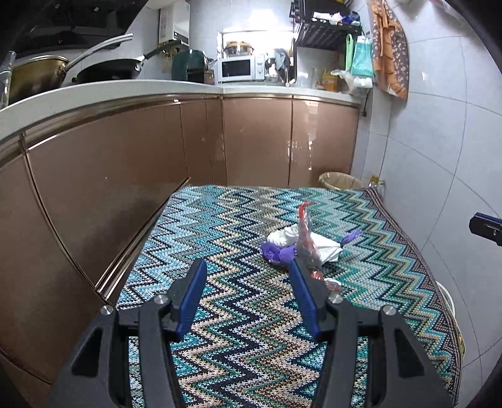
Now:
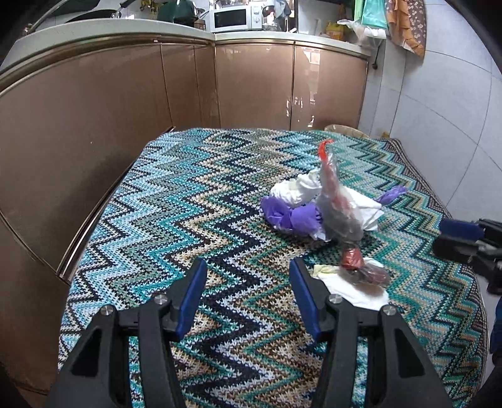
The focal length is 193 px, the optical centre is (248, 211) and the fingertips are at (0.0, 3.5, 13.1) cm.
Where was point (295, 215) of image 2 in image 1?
[282, 253]
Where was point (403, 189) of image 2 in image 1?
[371, 230]
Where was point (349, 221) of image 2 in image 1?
[311, 255]
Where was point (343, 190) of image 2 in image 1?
[310, 236]
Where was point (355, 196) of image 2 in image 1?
[318, 240]
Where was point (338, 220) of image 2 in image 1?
[305, 255]
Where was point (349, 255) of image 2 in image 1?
[313, 275]
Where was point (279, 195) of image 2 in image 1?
[272, 241]
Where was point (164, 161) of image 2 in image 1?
[189, 212]
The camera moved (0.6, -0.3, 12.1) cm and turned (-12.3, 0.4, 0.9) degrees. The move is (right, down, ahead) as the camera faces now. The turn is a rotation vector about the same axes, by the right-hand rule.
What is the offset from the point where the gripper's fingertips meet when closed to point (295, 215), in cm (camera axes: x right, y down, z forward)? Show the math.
Match in image 1: (282, 253)
Lens distortion: too large to triangulate
Estimated depth: about 17.9 cm
Right of the camera = (x - centre x) * depth / focal length = (295 - 248) * 17.9 / 193 = 4.4 cm
Down from the camera = (y - centre y) * depth / focal length = (215 - 211) * 17.9 / 193 = 0.4 cm
From the fingertips = (right, down, depth) - fingertips = (4.4, 0.4, 17.9) - (0.0, 3.5, 13.1) = (4.4, -3.1, 4.8) cm
Would the fingertips close on that exact spot? no
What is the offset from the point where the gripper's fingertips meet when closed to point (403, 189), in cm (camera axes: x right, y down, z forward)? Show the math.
Match in image 1: (371, 230)
Lens distortion: too large to triangulate
Estimated depth: about 17.3 cm
Right of the camera: about 18.4 cm
Down from the camera: about -2.6 cm
From the fingertips = (right, down, depth) - fingertips = (18.4, -2.6, 17.3) - (0.0, 3.5, 13.1) = (18.4, -6.1, 4.2) cm
Would the fingertips close on that exact spot? no
